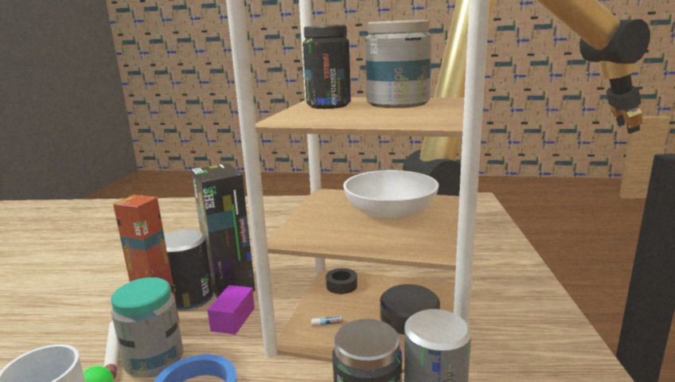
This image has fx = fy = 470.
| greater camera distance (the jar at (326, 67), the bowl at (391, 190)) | bowl |
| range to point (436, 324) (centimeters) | 47.6 |
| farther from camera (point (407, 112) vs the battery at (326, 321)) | battery at (326, 321) |
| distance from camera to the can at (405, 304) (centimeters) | 65.5 |
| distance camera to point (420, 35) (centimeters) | 58.0 |
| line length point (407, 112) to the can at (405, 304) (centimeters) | 26.6 |
